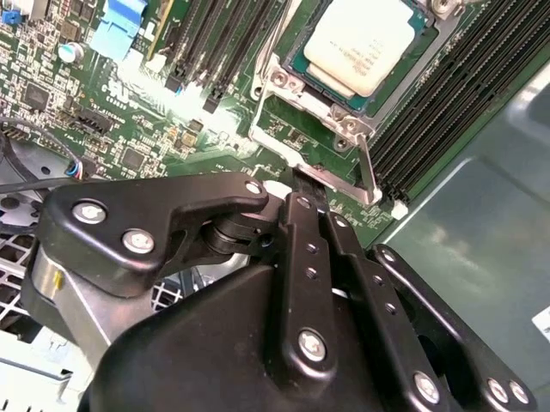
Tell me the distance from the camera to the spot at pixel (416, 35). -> 16.4 centimetres
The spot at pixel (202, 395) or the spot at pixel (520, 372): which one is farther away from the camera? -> the spot at pixel (520, 372)
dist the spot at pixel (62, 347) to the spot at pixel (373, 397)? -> 18.2 centimetres
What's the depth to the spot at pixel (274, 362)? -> 6.1 centimetres
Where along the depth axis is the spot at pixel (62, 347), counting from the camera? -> 18.3 centimetres
